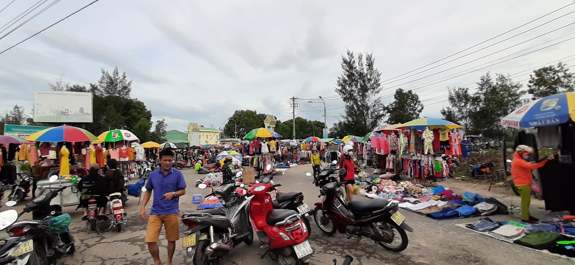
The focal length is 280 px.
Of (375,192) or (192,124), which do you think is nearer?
(375,192)

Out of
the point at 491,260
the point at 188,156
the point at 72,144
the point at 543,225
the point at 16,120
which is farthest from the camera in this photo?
the point at 16,120

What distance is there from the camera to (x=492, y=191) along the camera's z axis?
9.31m

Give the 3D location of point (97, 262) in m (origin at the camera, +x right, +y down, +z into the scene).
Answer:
(-2.91, 1.98, 3.98)

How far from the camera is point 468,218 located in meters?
6.44

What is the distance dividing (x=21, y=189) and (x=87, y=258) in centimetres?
611

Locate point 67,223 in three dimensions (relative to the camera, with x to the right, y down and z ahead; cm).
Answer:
(-331, 137, 388)

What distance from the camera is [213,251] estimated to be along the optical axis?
3.41m

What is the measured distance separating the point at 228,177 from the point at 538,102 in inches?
297

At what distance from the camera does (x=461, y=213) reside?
21.4ft

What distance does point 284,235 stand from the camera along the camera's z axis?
3556 mm

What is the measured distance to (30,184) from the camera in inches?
325

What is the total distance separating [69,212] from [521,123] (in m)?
10.7

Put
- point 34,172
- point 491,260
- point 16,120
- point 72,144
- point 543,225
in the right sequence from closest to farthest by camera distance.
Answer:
point 491,260 → point 543,225 → point 34,172 → point 72,144 → point 16,120

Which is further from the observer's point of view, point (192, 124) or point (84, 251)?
point (192, 124)

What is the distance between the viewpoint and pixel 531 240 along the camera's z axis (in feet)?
15.7

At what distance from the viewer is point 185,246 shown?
11.1ft

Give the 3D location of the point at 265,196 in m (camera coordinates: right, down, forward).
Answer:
(-0.36, 0.98, 4.32)

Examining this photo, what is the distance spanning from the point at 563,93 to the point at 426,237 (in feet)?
12.4

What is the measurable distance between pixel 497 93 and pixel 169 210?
103 feet

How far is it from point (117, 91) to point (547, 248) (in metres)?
48.1

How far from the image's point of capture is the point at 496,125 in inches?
1079

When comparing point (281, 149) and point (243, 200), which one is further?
point (281, 149)
